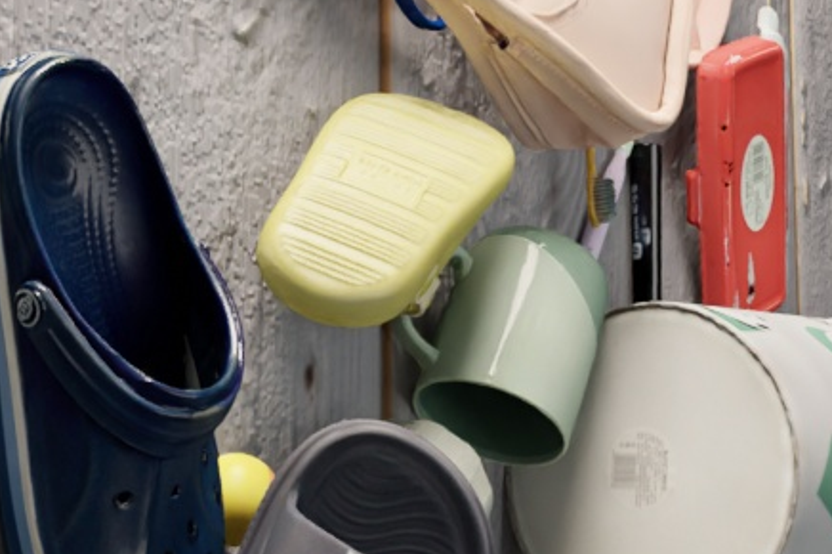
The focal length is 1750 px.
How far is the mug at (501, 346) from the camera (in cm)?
92.3
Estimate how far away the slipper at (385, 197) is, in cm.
84.0
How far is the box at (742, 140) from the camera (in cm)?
121.7
